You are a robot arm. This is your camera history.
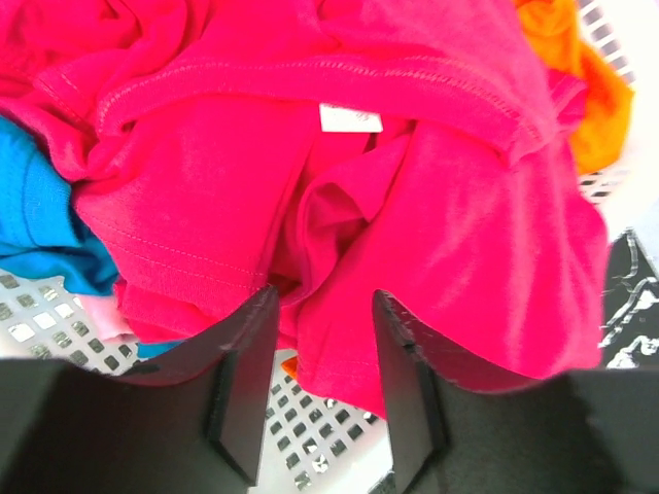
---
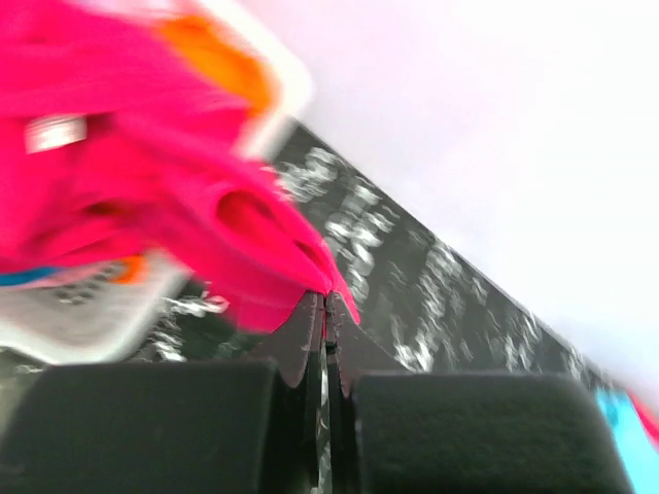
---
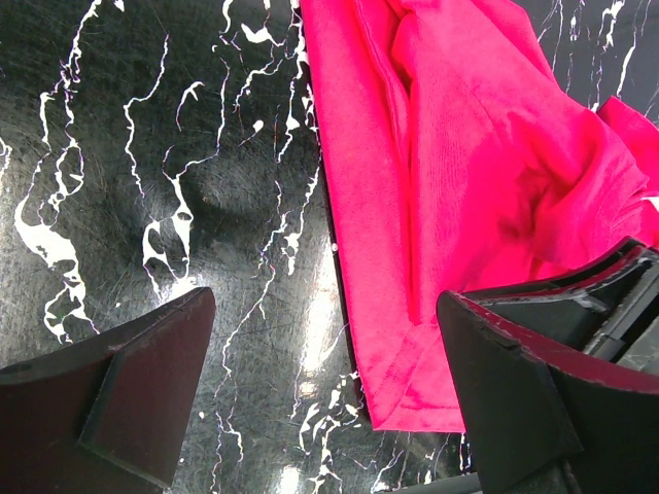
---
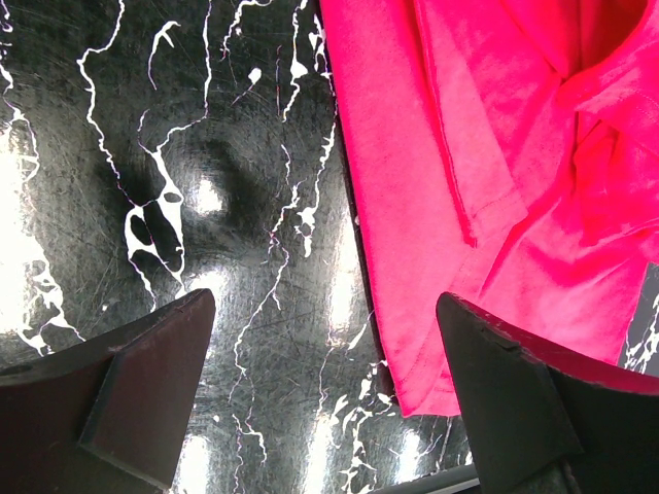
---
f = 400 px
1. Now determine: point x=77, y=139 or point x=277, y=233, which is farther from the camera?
Point x=277, y=233
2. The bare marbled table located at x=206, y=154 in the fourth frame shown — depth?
17.9 centimeters
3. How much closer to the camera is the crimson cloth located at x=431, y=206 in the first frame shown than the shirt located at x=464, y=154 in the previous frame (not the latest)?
11.9 centimeters
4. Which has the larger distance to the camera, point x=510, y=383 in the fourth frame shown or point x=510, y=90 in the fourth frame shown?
Point x=510, y=90 in the fourth frame shown
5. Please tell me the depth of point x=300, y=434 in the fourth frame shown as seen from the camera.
24.4 centimeters
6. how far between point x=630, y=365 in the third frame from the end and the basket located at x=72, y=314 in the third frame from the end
82.8 centimeters
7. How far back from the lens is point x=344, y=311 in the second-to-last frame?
27.9 centimeters
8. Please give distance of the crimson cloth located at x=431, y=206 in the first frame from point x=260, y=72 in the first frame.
8.2 centimeters
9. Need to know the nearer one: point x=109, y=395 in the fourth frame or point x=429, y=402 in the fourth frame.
Point x=109, y=395 in the fourth frame
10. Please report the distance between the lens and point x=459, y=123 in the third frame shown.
27.0 centimeters
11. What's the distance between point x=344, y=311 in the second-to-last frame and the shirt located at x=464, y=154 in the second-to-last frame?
13.7 centimeters
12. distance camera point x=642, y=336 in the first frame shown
35.9 centimeters
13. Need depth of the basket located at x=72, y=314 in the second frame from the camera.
31.7 centimeters
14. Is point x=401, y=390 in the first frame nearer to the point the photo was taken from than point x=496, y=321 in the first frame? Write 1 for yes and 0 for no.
1
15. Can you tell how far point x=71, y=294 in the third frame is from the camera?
19.8 centimeters
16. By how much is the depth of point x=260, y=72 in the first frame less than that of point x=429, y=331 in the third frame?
15.3 centimeters
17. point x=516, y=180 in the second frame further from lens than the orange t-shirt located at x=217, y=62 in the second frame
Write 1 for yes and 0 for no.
1
